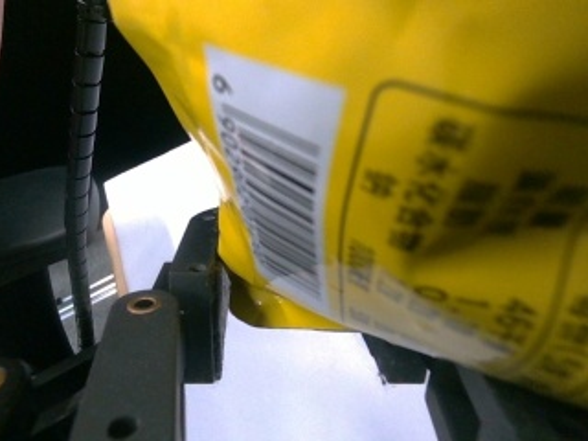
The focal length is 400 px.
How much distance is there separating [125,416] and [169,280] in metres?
0.031

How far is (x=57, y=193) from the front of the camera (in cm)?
24.4

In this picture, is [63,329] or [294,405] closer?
[294,405]

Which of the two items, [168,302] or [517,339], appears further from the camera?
[168,302]

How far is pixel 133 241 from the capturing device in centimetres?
29.4

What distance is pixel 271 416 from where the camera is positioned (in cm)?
18.8

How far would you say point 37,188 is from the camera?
0.817ft

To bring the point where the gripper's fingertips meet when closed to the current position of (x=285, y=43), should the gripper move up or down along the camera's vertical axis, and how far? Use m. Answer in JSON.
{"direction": "up", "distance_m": 0.029}

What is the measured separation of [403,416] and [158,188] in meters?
0.252

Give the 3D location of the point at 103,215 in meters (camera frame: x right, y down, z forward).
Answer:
(-0.165, -0.004, 0.332)

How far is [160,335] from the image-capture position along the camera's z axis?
64mm

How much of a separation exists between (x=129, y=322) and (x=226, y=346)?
0.525ft

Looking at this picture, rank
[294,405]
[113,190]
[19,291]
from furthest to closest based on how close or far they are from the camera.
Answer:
1. [113,190]
2. [19,291]
3. [294,405]

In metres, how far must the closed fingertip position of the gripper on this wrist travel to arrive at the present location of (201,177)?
0.235

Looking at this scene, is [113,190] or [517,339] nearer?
[517,339]

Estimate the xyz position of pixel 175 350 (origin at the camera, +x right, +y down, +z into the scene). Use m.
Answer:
(-0.019, 0.020, 0.061)

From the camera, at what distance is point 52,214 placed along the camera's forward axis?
9.04 inches

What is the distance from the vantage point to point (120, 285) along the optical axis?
273mm

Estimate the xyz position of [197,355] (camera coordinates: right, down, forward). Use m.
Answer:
(-0.020, 0.028, 0.081)

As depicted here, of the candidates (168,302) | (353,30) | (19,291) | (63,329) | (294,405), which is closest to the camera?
(353,30)

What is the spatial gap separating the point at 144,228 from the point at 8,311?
0.109 m

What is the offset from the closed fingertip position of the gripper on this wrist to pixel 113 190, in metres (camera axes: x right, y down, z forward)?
(-0.162, -0.034, 0.235)

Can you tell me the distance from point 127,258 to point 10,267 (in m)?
0.081

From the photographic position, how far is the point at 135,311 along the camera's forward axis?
0.227 feet

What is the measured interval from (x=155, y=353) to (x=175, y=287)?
0.019 metres

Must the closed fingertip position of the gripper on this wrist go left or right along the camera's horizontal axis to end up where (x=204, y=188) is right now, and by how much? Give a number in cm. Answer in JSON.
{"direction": "left", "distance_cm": 7.1}

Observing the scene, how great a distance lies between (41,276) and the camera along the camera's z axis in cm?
26.5
